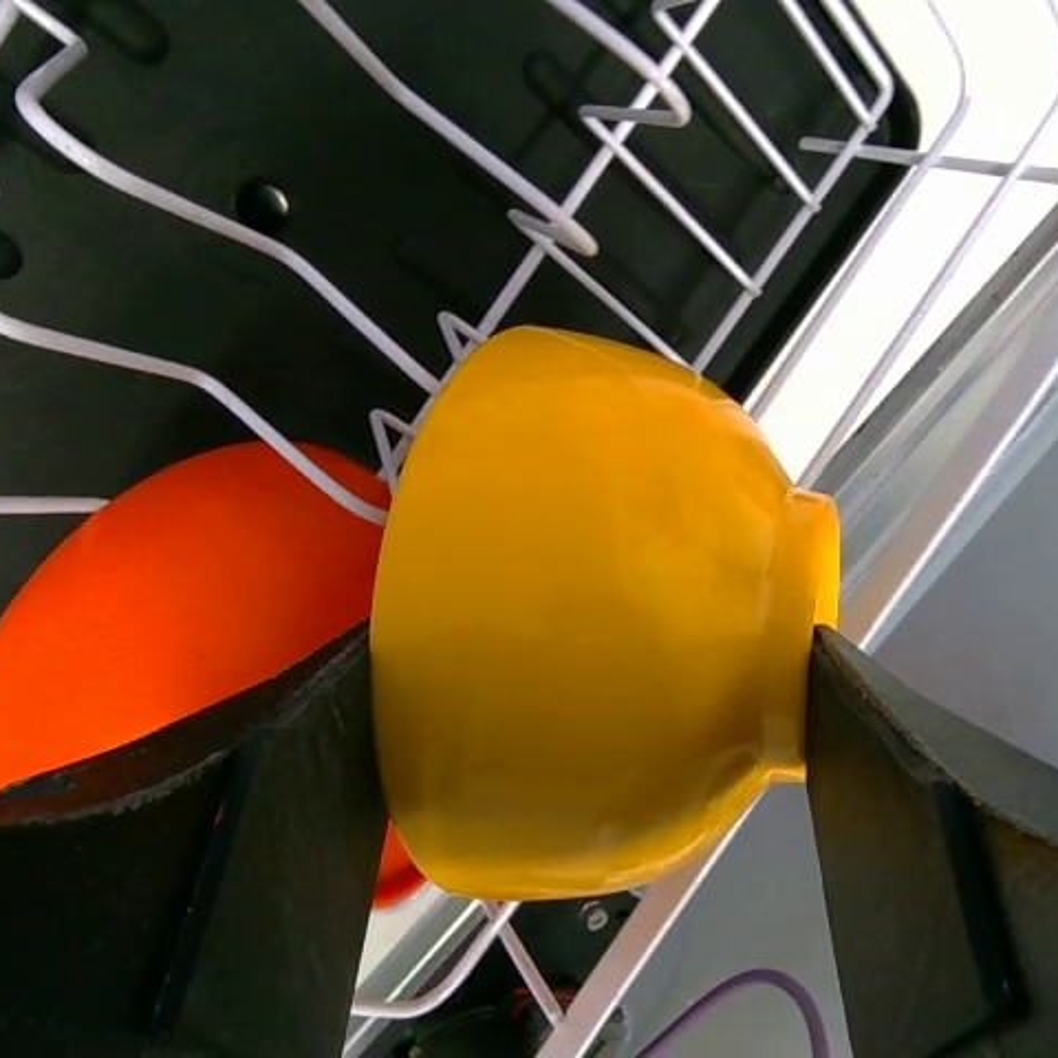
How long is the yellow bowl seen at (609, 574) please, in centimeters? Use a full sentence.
The maximum extent of the yellow bowl seen at (609, 574) is roughly 9.1 cm.
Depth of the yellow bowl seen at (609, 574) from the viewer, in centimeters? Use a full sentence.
The yellow bowl seen at (609, 574) appears at a camera distance of 12.4 cm.
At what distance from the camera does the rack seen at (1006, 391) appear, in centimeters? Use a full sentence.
Measured from the camera, the rack seen at (1006, 391) is 19.5 cm away.
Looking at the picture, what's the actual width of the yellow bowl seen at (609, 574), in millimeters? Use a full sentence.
The span of the yellow bowl seen at (609, 574) from edge to edge is 65 mm.
